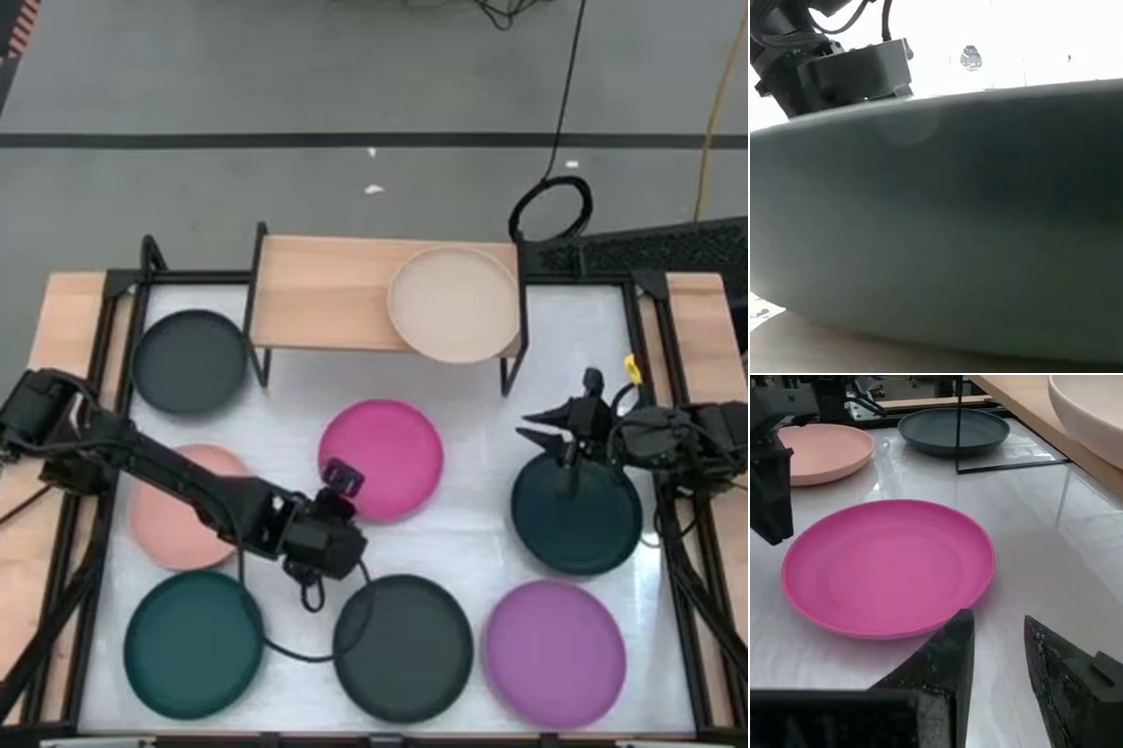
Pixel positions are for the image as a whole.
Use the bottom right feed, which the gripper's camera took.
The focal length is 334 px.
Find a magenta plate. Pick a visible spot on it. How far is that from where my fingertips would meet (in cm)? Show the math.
Where the fingertips would meet: pixel (993, 619), depth ≈ 10.9 cm
Magenta plate: pixel (888, 567), depth ≈ 33.9 cm
Forward = object depth - fingertip depth = 33.9 - 10.9 = 23.0 cm
Right of the fingertips ≈ -8.5 cm
Down from the fingertips ≈ -1.4 cm
Distance = √(forward² + right² + down²) = √(23.0² + (-8.5)² + (-1.4)²) = 24.6 cm
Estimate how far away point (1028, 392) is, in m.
0.316
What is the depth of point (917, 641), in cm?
27.8
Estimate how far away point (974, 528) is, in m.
0.361
